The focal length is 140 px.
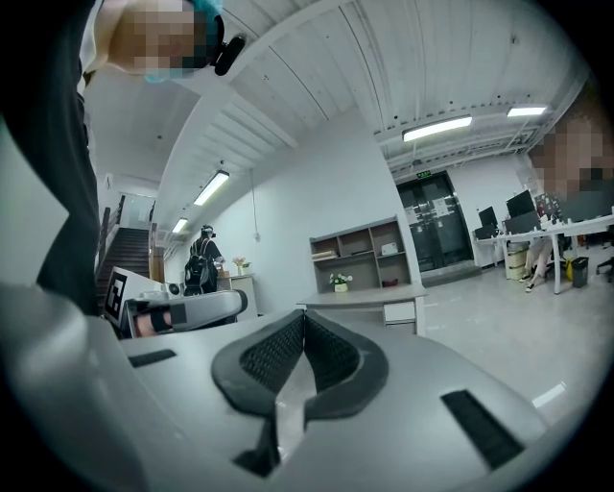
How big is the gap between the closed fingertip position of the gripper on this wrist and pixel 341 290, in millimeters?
1382

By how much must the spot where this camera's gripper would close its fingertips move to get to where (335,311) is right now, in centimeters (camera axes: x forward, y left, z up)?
(95.6, -21.7, -50.6)

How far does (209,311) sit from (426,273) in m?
4.257

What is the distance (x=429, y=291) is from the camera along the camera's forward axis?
100.87 inches

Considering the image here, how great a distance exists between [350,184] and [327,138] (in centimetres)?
75.7

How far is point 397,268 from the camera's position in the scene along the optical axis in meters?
1.191

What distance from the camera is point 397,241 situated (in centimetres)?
120.4

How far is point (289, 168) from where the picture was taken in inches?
76.06

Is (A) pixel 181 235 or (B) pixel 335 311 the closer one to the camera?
(B) pixel 335 311

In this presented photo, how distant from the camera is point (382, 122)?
172.6cm

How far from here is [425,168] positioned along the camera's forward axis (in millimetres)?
2611

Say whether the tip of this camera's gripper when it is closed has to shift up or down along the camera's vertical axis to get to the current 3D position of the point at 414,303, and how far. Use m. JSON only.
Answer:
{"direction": "down", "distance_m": 0.355}

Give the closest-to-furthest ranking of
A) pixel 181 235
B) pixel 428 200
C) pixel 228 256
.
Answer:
1. pixel 228 256
2. pixel 428 200
3. pixel 181 235

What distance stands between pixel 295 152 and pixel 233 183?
63.44 inches

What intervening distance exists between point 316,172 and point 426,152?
2.499 m

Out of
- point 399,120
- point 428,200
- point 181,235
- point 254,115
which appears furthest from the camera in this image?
point 181,235

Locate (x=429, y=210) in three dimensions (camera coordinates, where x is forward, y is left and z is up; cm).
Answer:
(307.9, -313.5, 77.9)

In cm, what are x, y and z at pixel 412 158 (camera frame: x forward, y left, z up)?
(234.1, -211.0, 169.0)

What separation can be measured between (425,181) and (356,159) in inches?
125.12

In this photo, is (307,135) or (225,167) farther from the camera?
(225,167)

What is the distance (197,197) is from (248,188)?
1.043 meters

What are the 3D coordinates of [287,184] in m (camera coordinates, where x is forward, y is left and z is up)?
(1.930, 0.297, 0.780)

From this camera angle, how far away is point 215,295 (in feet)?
0.395

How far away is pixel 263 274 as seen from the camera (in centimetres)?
208.0

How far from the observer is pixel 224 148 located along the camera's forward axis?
70.85 inches

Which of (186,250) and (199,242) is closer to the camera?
(199,242)

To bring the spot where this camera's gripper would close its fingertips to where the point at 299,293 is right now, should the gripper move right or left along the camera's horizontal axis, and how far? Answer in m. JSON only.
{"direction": "left", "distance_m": 0.103}
